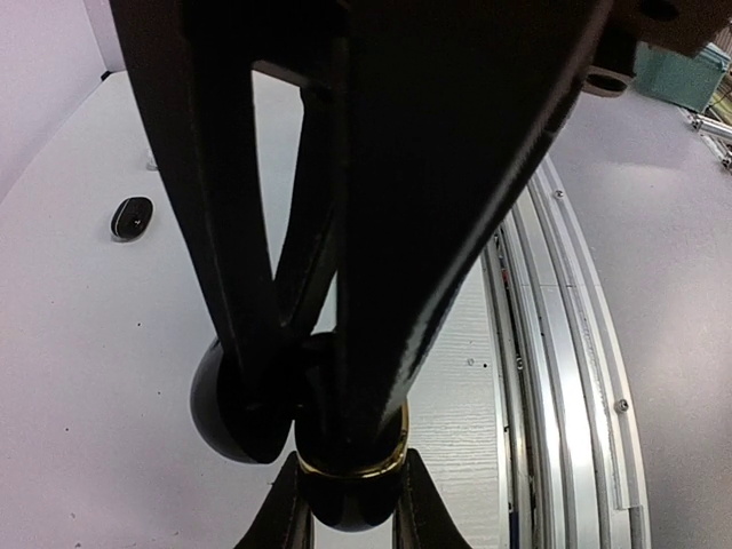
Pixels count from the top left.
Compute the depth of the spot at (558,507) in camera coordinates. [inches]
8.8 in

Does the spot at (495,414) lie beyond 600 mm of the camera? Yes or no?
no

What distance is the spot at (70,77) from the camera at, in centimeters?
58.7 cm

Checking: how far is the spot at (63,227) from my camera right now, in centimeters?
40.1 cm

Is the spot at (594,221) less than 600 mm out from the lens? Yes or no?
yes

